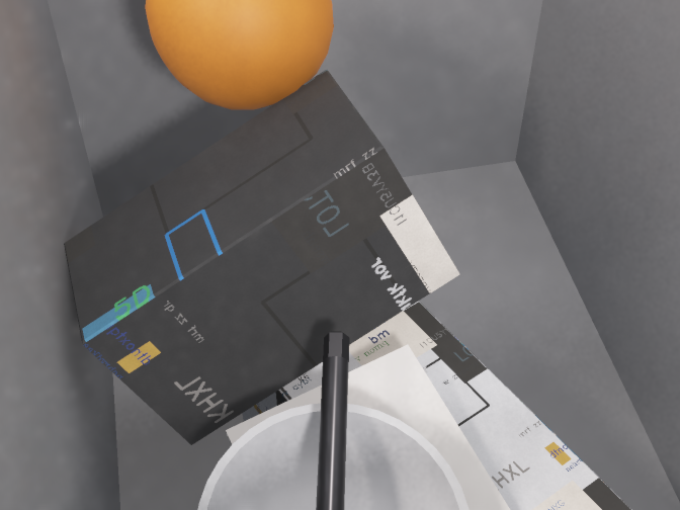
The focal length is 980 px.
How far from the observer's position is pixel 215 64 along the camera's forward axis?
1.136ft

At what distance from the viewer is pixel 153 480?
0.439 meters

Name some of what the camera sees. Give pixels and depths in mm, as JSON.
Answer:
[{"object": "box", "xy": [253, 261], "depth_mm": 335}]

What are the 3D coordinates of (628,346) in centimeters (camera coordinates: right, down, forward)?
(13.4, 4.2, 46.0)

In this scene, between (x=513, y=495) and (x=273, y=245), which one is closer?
(x=273, y=245)

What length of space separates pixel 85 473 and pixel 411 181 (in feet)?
0.932

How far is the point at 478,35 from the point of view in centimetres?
50.8

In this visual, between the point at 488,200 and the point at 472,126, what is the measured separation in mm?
43

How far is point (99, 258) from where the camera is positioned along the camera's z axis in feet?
1.178

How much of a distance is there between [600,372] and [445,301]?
8.4 centimetres

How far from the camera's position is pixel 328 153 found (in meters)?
0.336

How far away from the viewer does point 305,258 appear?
0.342 metres

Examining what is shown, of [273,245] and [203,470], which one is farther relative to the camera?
[203,470]

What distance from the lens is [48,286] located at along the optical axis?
32.9 cm

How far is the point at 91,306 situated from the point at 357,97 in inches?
8.96

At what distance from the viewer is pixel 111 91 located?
487mm

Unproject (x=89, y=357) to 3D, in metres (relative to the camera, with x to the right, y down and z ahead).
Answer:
(-0.103, 0.042, 0.404)

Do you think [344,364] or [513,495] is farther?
[513,495]
